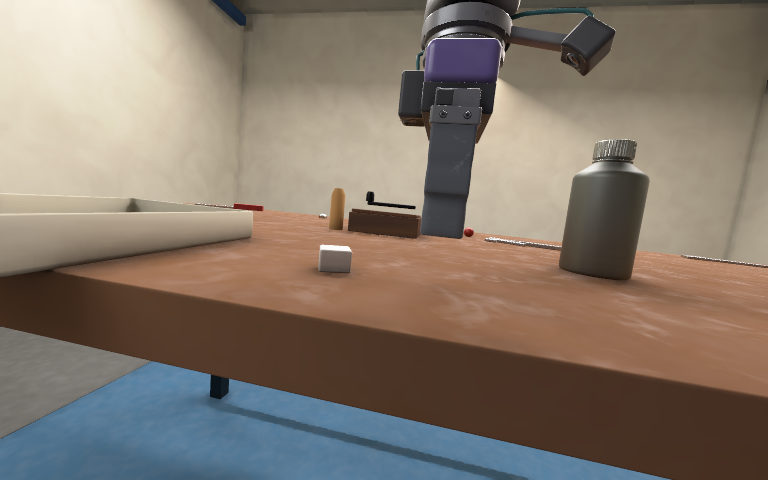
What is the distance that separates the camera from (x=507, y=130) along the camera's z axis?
363.8 centimetres

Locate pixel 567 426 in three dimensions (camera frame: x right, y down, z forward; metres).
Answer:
(0.093, 0.094, 0.155)

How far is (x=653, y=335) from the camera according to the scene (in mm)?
203

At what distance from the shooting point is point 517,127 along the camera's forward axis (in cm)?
361.4

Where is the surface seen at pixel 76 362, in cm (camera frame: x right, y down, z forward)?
(-154.1, 61.4, 153.7)

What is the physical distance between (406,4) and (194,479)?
450.9 centimetres

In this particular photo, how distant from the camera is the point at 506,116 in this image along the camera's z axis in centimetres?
362.6

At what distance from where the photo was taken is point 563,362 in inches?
6.01

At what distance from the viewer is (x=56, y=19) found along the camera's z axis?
2261 millimetres

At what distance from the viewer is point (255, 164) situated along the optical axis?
432.1 cm

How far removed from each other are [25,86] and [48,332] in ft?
10.438

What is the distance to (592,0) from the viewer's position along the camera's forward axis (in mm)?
3262

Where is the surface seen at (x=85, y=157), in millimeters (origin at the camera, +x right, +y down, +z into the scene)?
(-2475, -684, 2543)

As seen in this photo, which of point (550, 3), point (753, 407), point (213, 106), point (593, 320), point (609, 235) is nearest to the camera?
point (753, 407)

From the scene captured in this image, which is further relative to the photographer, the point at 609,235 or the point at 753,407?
the point at 609,235

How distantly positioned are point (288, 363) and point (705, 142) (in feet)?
15.694

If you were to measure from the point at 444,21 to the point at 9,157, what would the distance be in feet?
10.664

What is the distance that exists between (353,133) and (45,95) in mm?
2745

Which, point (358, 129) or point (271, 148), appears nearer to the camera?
point (358, 129)

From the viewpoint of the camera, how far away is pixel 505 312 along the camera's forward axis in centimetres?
22.1

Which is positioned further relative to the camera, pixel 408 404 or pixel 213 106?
pixel 213 106

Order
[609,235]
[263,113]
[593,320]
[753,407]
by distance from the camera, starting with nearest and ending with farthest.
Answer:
[753,407] → [593,320] → [609,235] → [263,113]

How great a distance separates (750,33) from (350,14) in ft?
14.022
